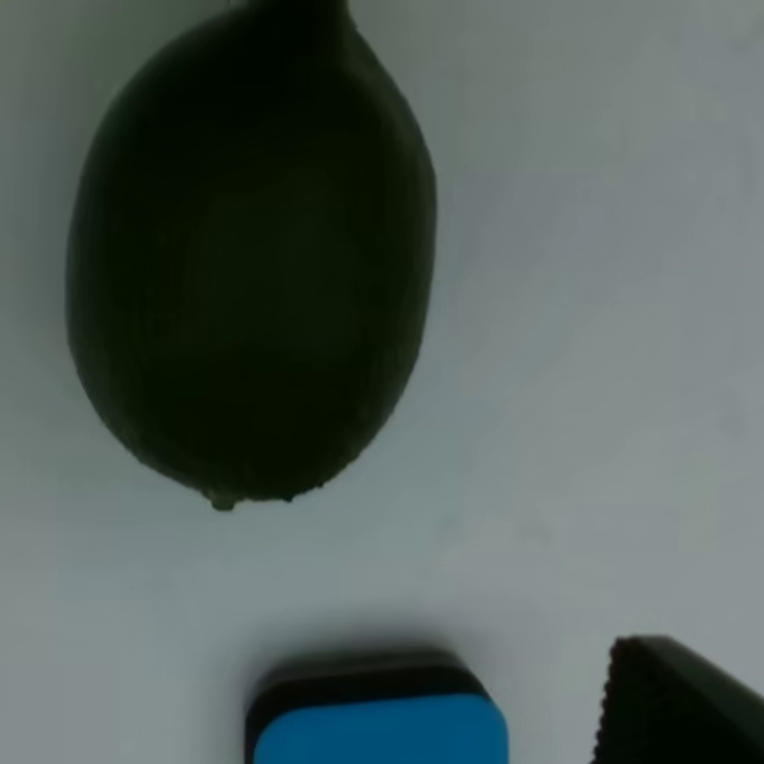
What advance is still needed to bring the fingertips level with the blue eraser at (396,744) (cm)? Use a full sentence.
The along-axis distance from the fingertips to the blue eraser at (396,744) works out to 6.4 cm.
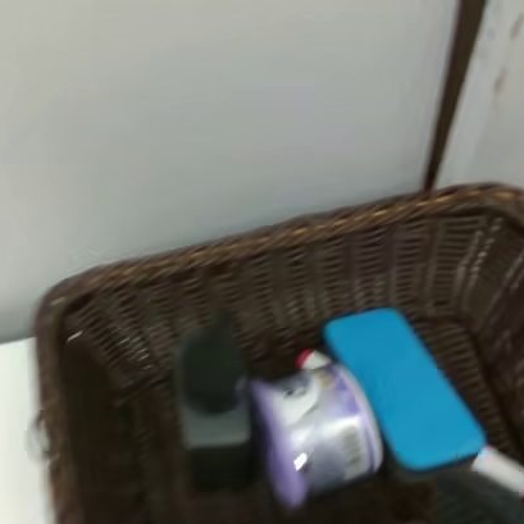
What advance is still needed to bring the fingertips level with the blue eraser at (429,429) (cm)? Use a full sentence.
The along-axis distance from the fingertips to the blue eraser at (429,429) works out to 27.3 cm.
